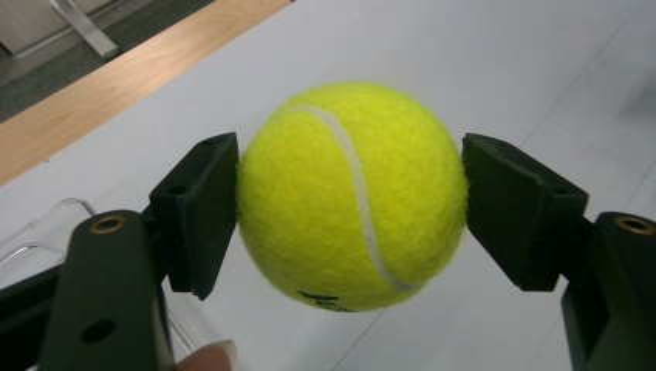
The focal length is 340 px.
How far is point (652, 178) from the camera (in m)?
0.287
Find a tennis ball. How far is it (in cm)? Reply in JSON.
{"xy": [351, 183], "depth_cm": 6.4}
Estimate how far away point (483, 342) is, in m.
0.227
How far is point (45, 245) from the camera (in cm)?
25.8
